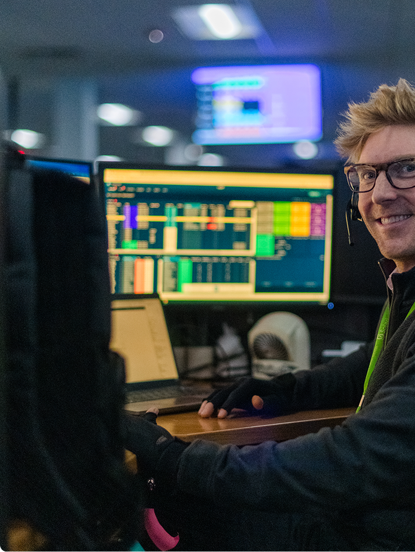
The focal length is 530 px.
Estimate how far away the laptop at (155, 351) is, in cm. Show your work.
Edges: (141, 294), (141, 414)
True size ≈ 31.8 cm
Apparent size = 414 - 294 = 120 px
Distance from the camera = focal length × true size / apparent size = 530 × 31.8 / 120 = 140.4 cm
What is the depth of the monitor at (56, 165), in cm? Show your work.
Edges: (27, 157), (91, 174)
True size ≈ 16.0 cm
Apparent size = √((91 - 27)² + (174 - 157)²) = 66 px
Distance from the camera = focal length × true size / apparent size = 530 × 16.0 / 66 = 128.5 cm
